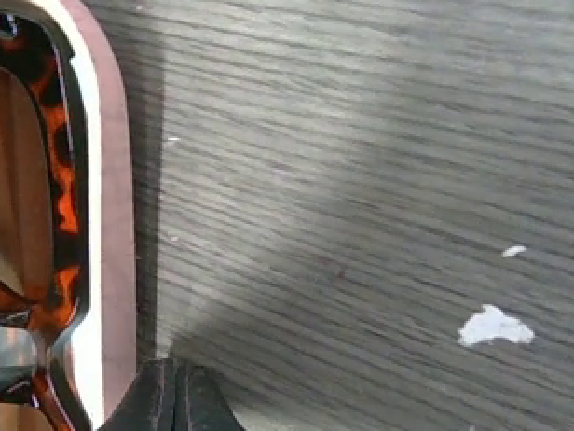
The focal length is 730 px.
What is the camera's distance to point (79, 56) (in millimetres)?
121

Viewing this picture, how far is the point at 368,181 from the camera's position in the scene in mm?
118

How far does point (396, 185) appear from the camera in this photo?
0.116m

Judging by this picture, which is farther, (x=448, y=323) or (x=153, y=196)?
(x=153, y=196)

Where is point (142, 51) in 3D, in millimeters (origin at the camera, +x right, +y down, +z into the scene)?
(-26, -29, 132)

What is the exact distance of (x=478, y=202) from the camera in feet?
0.363

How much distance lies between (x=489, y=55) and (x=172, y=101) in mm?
55

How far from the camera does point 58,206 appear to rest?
131 millimetres

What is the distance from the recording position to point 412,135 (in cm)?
11.3

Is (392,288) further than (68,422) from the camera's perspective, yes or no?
No

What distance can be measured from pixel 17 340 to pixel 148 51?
6.4 centimetres

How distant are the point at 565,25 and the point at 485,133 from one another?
1.6 centimetres

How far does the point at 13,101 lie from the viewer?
5.27 inches

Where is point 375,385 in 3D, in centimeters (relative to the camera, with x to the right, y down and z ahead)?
(1.5, 2.9, 12.7)

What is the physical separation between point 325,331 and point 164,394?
0.030m

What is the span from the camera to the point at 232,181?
5.13 inches

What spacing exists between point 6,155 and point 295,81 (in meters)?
0.058

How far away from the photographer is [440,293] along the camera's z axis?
0.117 metres

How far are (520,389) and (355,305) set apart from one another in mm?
29

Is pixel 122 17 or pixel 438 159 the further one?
pixel 122 17

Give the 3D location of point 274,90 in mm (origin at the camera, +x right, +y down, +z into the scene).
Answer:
(-2, -20, 122)
